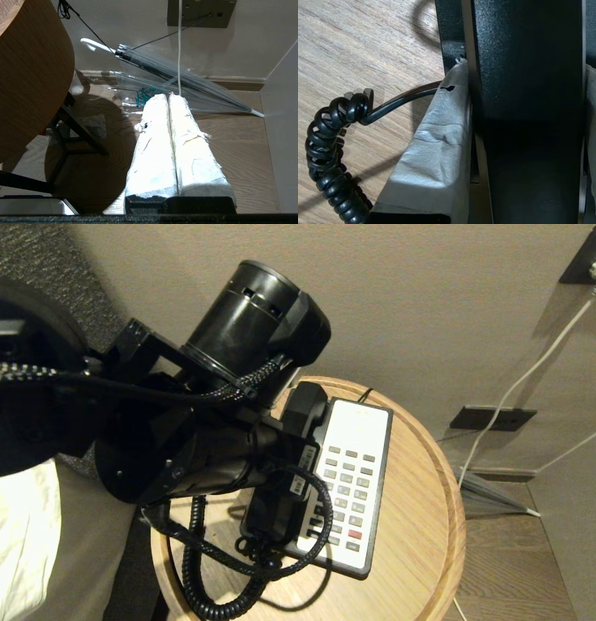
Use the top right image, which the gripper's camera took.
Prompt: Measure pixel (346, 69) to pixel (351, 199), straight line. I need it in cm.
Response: 7.5

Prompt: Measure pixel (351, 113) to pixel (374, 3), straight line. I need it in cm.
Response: 6.1

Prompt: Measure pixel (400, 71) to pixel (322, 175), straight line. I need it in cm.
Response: 7.3

